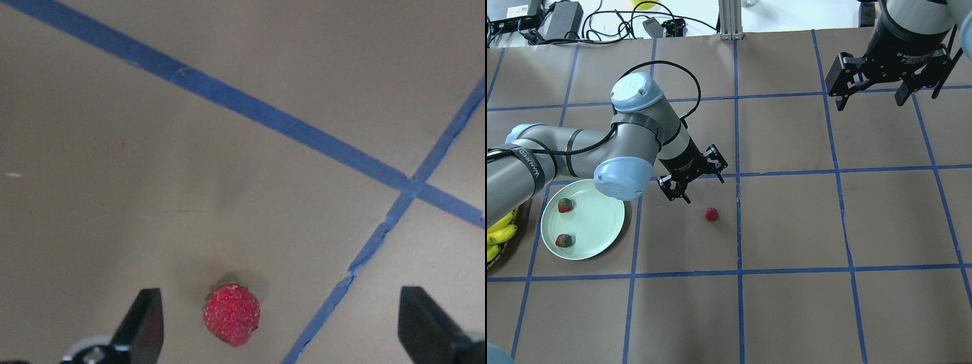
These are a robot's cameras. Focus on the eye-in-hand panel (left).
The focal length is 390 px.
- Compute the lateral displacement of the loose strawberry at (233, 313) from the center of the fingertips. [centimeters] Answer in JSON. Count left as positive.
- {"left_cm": 2.2}
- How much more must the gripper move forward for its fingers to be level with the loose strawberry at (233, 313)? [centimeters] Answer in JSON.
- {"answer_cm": 4.4}
